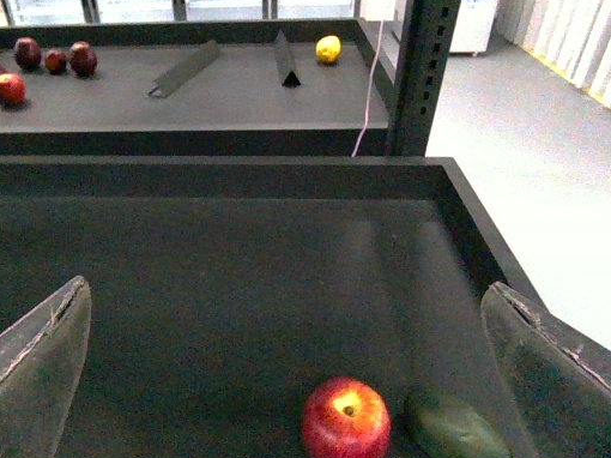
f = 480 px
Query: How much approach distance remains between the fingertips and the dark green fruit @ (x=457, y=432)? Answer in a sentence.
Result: Along the tool axis, the dark green fruit @ (x=457, y=432) sits beyond the tool tip by 0.185 m.
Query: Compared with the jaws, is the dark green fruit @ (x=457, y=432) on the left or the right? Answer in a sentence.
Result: The side of the gripper that the dark green fruit @ (x=457, y=432) is on is the right.
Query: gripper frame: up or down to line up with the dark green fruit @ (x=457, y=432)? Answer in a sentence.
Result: To aim directly at the dark green fruit @ (x=457, y=432), the end effector must shift, in its own frame, down.
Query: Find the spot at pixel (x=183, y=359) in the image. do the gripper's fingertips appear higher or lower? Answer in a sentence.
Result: The gripper's fingertips are higher in the image.
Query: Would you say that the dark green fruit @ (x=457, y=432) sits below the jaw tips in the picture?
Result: Yes.
